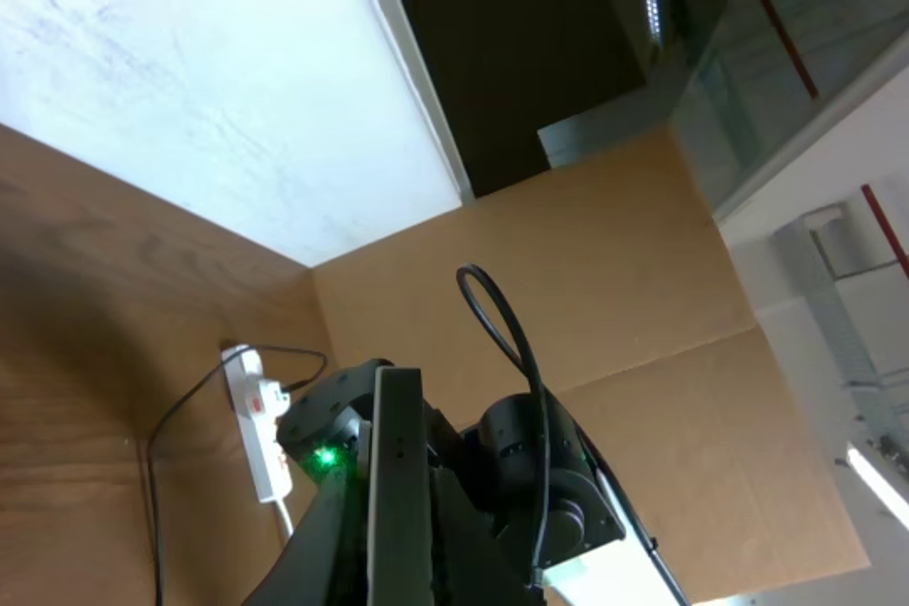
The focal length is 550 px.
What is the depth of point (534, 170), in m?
1.121
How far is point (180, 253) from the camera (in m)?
0.737
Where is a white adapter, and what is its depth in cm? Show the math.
Position in the image: (260, 398)
Endpoints: (246, 350), (286, 494)
Size in the image = sqrt((286 - 246)^2 + (494 - 350)^2) = 149 px
Real size ≈ 20.3 cm
Depth = focal length * real size / size in the image = 550 * 20.3 / 149 = 74.9 cm
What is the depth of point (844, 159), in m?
1.886
